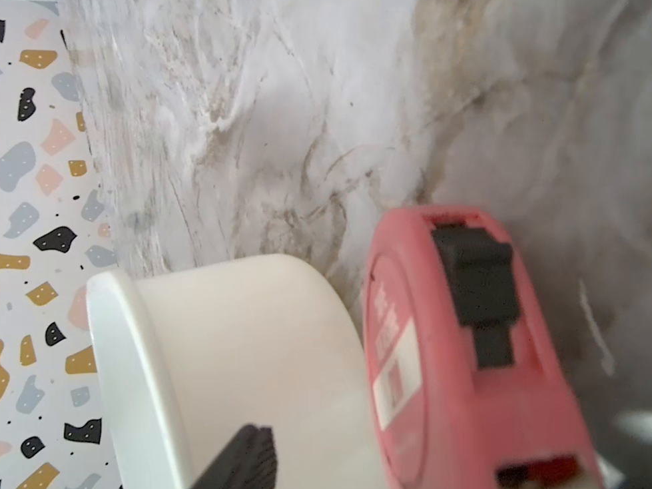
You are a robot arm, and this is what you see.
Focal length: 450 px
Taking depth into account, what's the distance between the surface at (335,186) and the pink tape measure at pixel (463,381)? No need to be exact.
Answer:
9 cm
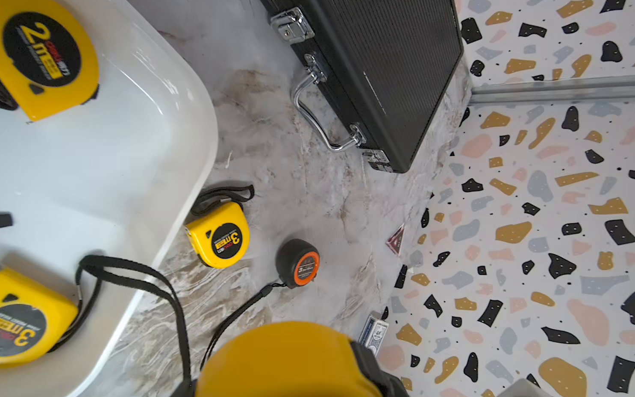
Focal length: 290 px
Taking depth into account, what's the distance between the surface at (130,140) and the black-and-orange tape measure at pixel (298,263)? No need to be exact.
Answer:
21 cm
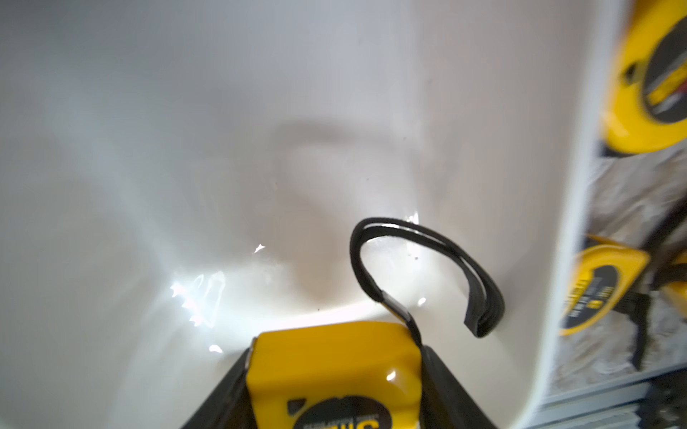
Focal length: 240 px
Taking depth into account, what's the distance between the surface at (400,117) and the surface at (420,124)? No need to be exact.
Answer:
1 cm
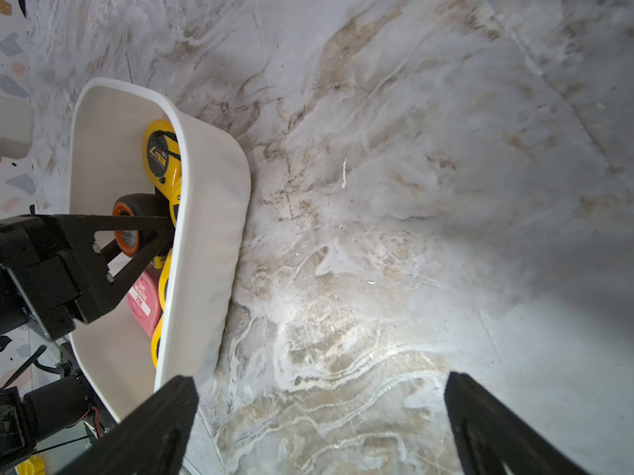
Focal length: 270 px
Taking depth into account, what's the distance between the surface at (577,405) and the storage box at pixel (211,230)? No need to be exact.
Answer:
21 cm
